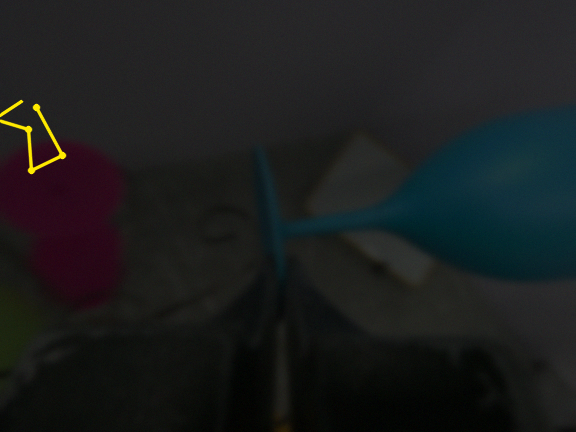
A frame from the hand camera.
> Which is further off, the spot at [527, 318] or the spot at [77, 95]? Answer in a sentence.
The farther one is the spot at [527, 318].
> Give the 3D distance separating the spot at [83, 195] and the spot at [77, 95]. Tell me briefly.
About 30.8 cm, straight-line.
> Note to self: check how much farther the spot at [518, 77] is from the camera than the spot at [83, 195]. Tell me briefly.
Just about 47.1 cm.
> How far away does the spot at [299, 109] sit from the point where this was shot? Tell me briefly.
Maybe 76.8 cm.
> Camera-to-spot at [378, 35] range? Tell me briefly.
Maybe 68.6 cm.
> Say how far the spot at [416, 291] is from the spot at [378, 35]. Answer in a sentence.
That's roughly 53.6 cm.
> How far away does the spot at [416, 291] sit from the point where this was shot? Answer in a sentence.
That's 76.7 cm.
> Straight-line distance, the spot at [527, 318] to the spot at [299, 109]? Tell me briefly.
About 71.9 cm, straight-line.
